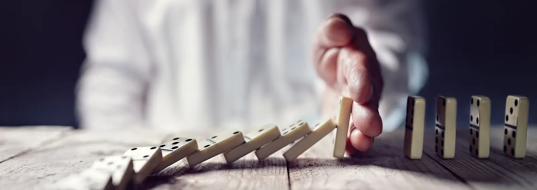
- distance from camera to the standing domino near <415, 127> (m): 0.403
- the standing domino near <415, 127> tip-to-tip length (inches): 1.9
